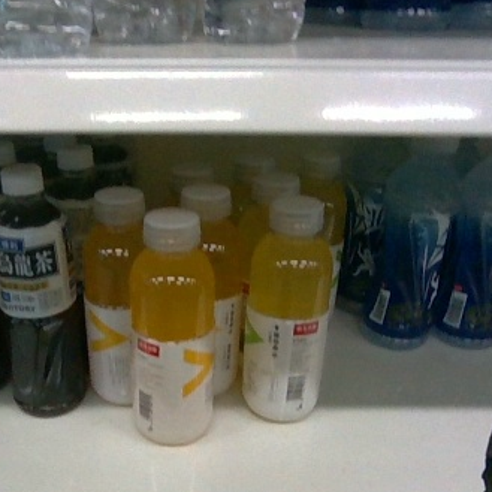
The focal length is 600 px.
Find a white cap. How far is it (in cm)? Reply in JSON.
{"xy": [172, 231], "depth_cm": 40.1}
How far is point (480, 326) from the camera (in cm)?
59.6
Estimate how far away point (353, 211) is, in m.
0.625
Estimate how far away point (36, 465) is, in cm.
46.3
